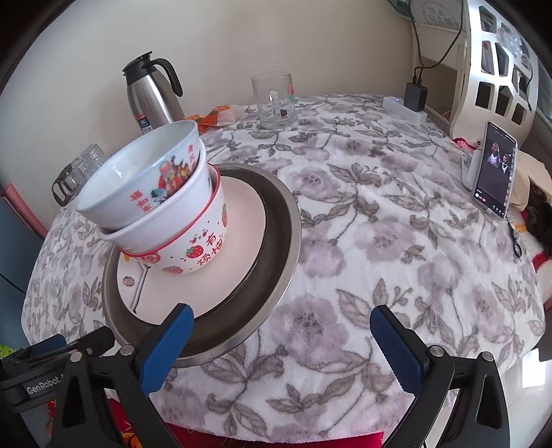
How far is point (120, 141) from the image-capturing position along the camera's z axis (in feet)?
1.803

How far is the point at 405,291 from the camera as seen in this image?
18.3 cm

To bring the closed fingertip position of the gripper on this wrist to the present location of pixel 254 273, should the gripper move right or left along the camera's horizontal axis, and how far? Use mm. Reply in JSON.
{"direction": "left", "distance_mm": 20}

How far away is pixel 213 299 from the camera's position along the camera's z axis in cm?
14.9

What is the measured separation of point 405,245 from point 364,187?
0.321 feet

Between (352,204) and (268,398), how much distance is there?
0.764 feet

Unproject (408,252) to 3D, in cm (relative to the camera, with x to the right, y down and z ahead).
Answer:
(14.3, 1.1, 20.4)

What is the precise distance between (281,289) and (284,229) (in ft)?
0.171

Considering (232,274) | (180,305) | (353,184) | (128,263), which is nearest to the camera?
(180,305)

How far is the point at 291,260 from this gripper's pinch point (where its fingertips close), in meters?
0.035

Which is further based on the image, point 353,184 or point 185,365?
point 353,184

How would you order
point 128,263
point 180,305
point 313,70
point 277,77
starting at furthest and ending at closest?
point 313,70 > point 277,77 > point 128,263 > point 180,305

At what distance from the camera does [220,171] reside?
0.802 feet

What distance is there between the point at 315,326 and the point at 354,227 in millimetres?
120

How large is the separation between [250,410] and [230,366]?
0.153 ft

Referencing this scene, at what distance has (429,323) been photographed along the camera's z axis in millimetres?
160

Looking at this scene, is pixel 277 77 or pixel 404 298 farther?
pixel 277 77

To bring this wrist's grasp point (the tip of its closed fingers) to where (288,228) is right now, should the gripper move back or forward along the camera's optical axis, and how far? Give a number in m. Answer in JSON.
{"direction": "forward", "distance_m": 0.042}

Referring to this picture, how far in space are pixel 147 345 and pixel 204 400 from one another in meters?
0.139

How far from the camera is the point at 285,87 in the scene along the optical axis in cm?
32.5

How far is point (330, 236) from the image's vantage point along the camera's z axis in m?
0.232

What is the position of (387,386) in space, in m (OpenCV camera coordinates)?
(0.095, 0.127, 0.138)

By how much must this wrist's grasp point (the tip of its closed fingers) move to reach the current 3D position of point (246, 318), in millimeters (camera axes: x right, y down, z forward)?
(-24, 14, 6)

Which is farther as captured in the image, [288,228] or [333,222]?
[333,222]

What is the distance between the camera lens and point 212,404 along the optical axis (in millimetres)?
149

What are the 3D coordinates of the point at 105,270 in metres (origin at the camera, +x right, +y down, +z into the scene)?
(-0.205, 0.033, 0.186)

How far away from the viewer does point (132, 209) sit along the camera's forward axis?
3.99 inches
